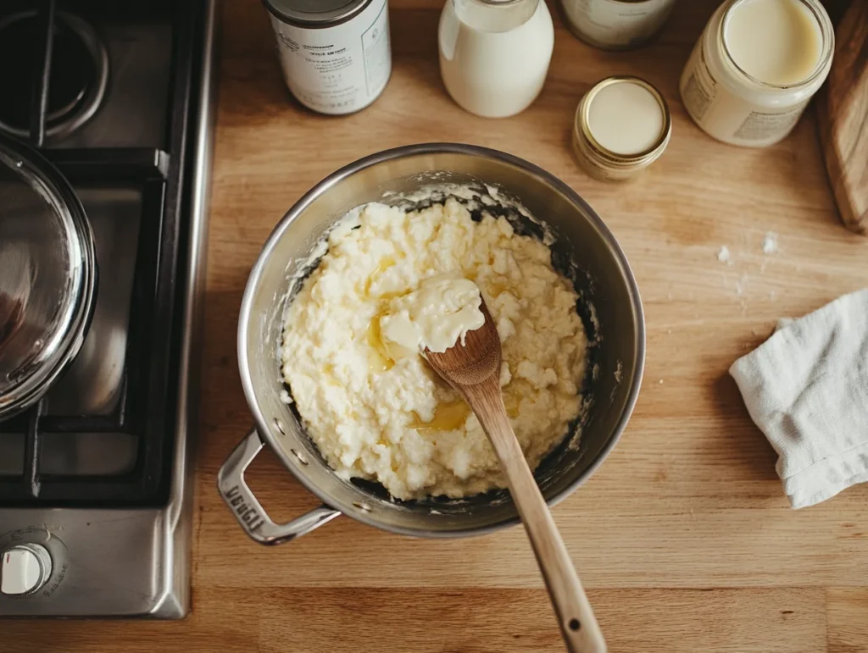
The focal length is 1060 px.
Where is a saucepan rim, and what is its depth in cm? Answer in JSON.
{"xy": [414, 152], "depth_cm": 65.3}
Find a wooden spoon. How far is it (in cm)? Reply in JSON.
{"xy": [523, 487], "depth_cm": 60.9}
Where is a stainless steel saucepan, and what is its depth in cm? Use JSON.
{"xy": [388, 185], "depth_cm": 69.0}
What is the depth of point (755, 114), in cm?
69.5
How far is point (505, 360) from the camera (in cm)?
69.4
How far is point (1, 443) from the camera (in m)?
0.68
